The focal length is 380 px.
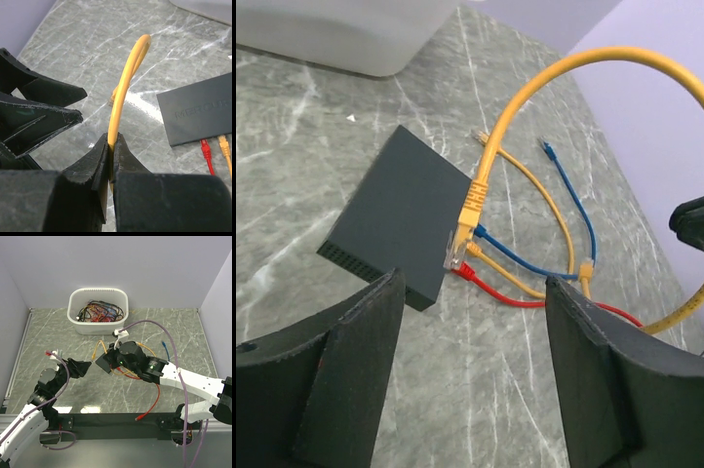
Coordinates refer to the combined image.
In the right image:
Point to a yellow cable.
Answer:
[482,135]

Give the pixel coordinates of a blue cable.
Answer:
[548, 148]

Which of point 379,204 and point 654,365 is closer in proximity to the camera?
point 654,365

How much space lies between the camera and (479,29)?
2.153ft

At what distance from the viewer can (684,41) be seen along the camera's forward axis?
712 mm

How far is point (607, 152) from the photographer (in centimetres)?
78.8

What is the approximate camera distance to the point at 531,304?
423 mm

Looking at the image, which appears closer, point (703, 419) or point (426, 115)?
point (703, 419)

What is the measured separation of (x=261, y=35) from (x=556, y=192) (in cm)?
40.8

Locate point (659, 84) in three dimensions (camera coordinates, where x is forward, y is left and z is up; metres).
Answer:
(0.749, -0.384, 0.303)

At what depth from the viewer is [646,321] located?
580mm

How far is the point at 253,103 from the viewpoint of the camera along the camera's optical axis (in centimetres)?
32.4

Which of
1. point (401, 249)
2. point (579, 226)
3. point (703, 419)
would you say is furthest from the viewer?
point (579, 226)

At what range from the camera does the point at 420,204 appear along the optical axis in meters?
0.36

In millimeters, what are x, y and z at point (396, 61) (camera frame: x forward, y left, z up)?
(411, 78, 184)

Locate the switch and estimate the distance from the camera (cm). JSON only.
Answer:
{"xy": [398, 219], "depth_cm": 33.2}

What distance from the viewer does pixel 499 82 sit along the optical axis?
2.024 ft

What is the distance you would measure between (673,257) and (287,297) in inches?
28.49

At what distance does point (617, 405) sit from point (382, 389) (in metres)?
0.08

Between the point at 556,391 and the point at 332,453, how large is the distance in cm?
35.1
